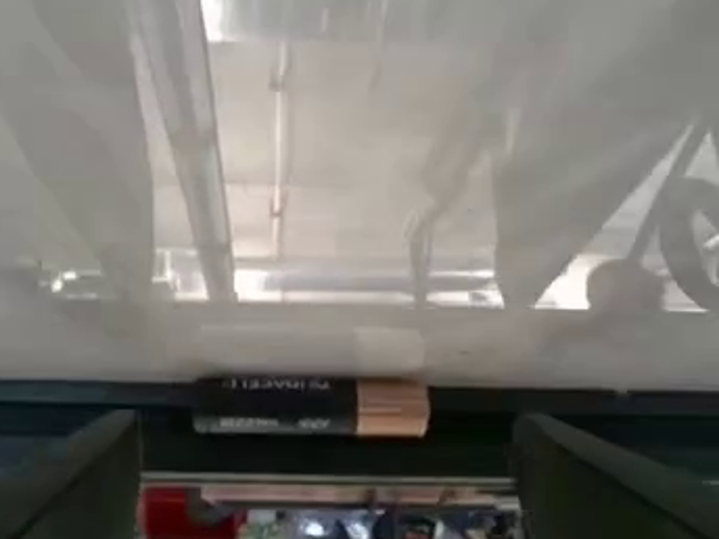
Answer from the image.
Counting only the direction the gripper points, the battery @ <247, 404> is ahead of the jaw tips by 1.3 centimeters.
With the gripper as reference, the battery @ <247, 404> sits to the left.
